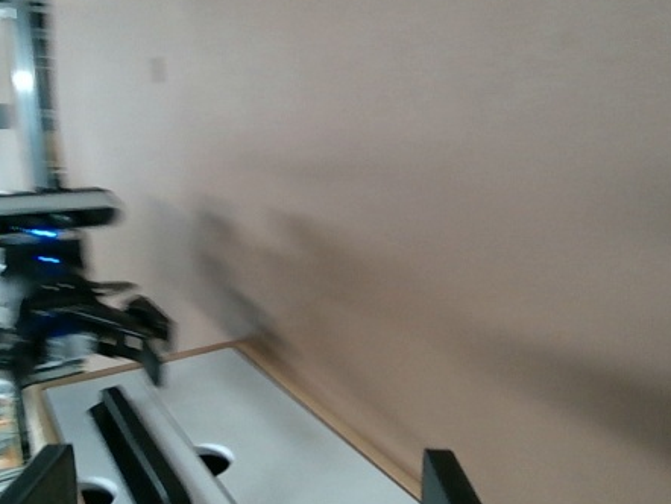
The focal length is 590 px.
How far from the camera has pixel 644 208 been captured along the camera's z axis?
247 mm

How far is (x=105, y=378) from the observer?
20.00 inches

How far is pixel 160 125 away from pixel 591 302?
0.571 m

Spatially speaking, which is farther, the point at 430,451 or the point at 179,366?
the point at 179,366

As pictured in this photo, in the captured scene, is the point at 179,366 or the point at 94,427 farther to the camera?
the point at 179,366

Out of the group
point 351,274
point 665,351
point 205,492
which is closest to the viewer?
point 665,351

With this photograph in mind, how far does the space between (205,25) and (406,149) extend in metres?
0.312

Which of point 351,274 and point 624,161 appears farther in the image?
point 351,274

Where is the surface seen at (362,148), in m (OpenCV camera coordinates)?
(0.017, -0.069, 0.391)

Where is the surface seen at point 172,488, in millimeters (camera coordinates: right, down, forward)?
(-92, 133, 325)

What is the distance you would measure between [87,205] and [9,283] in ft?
0.337

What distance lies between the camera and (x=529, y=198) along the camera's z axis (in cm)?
29.1

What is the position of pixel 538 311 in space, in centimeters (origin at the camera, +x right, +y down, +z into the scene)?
(9.9, 2.9, 29.5)

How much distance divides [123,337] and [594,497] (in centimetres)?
37.9

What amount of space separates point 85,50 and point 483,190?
86.8 centimetres

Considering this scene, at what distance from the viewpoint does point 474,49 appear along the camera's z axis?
0.305 m

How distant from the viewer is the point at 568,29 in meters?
0.262

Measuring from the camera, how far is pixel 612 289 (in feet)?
0.863

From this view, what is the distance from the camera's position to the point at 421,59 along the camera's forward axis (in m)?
0.336

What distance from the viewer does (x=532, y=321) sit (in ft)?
0.983

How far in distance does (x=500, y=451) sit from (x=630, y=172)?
0.166 meters

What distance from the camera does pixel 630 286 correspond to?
0.256 meters

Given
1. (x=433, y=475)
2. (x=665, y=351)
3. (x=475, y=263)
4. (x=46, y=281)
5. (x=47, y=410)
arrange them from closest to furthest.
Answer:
1. (x=433, y=475)
2. (x=665, y=351)
3. (x=475, y=263)
4. (x=47, y=410)
5. (x=46, y=281)
